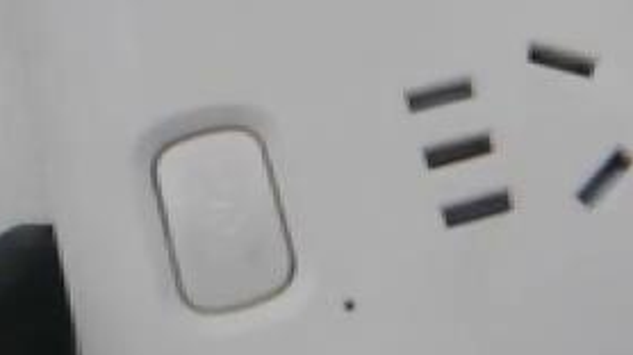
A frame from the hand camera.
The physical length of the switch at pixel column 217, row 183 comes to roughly 1.6 cm.
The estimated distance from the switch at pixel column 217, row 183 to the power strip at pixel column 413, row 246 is 1.8 cm.
